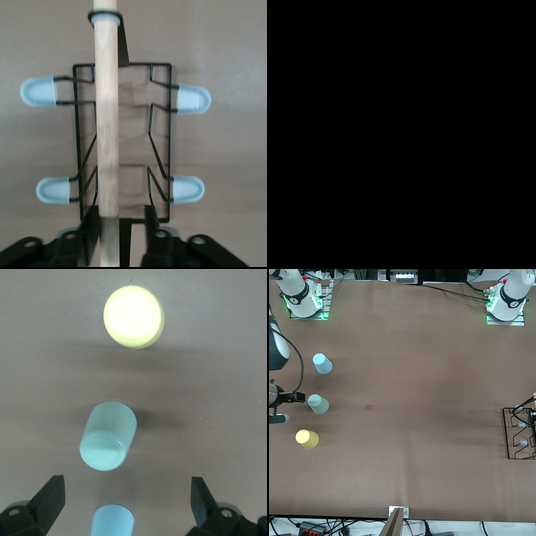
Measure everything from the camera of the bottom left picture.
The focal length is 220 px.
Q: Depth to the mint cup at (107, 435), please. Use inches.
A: Maybe 9.8 in.
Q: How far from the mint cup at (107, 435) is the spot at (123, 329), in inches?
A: It's about 4.6 in.
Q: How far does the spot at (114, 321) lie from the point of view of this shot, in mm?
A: Roughly 207 mm.
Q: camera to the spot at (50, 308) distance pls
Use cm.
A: Estimated at 28.7 cm.
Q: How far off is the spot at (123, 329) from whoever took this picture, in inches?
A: Estimated at 8.2 in.
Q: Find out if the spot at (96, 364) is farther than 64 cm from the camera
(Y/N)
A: N
